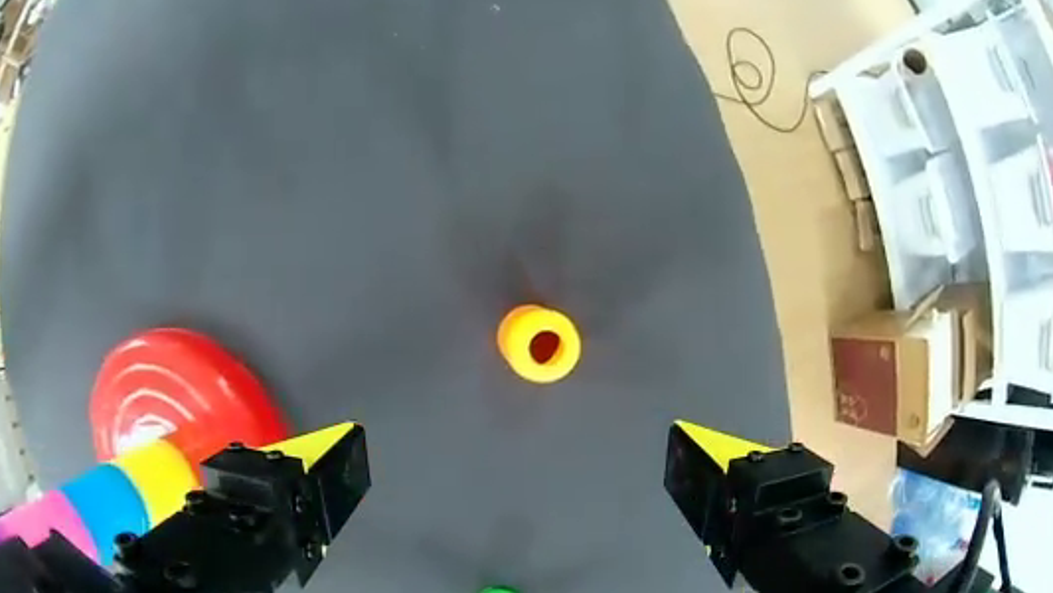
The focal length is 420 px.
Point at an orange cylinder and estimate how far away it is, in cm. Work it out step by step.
Location: (540, 340)
Edge pixels: (539, 307), (539, 382)
Size in the image = 382 - 307 = 75 px
True size ≈ 3.0 cm
Depth = focal length * true size / size in the image = 420 * 3.0 / 75 = 16.8 cm
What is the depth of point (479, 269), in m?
0.204
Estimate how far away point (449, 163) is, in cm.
20.4
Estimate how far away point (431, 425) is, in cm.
19.8
